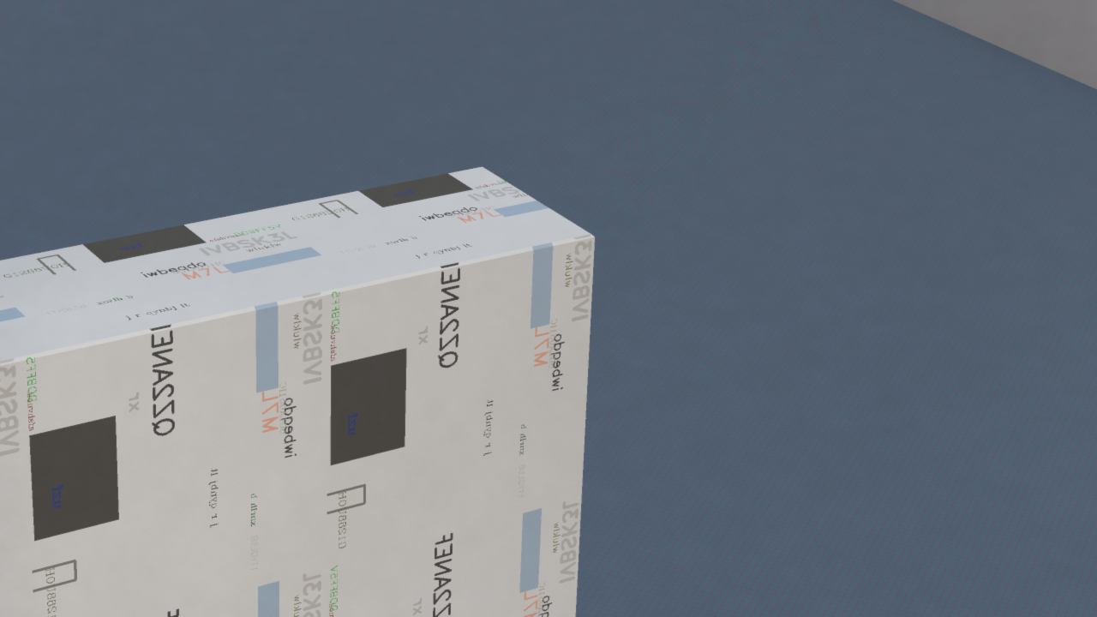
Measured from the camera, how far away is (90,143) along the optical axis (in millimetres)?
3739

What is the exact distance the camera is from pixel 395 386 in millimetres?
685

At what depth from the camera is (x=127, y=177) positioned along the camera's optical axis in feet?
11.886

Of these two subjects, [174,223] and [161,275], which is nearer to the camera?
[161,275]

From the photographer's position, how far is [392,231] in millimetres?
700

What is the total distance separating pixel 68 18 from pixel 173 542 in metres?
3.699

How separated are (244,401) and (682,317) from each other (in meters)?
2.616

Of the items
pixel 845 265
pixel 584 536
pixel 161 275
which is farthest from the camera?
pixel 845 265

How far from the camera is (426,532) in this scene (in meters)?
0.710

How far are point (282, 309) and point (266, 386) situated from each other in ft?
0.069

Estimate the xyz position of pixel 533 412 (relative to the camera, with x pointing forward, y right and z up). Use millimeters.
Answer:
(715, -4, -29)

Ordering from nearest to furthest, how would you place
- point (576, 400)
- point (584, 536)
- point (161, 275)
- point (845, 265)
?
point (161, 275), point (576, 400), point (584, 536), point (845, 265)

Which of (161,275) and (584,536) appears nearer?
(161,275)

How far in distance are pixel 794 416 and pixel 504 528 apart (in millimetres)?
2315

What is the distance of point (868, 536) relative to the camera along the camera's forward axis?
2766mm

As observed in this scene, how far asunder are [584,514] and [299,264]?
6.965 feet

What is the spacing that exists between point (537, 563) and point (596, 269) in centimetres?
265.9

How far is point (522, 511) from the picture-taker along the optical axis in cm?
72.7

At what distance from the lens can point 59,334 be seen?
0.632 metres

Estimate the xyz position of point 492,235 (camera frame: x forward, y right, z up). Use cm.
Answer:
(70.0, -1.5, 2.0)

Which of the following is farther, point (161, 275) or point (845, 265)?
point (845, 265)

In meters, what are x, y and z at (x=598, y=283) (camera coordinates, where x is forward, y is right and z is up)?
(3.352, 0.065, 0.033)

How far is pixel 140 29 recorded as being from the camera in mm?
4219
